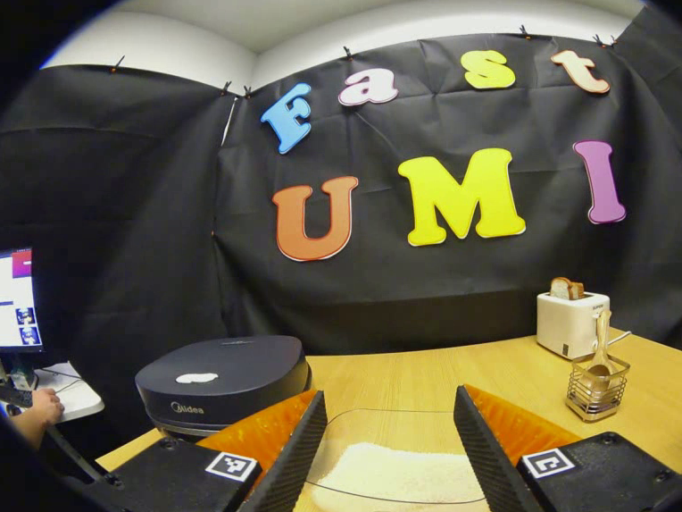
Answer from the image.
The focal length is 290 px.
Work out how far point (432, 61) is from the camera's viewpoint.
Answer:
72.1 cm or so.
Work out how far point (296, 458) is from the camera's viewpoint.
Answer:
8.4 cm or so.
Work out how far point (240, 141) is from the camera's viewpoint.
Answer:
103.8 cm or so.
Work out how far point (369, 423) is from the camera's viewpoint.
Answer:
38.8 cm or so.
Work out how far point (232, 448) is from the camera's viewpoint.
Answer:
8.0 cm or so.
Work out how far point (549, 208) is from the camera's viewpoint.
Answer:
58.9 cm or so.
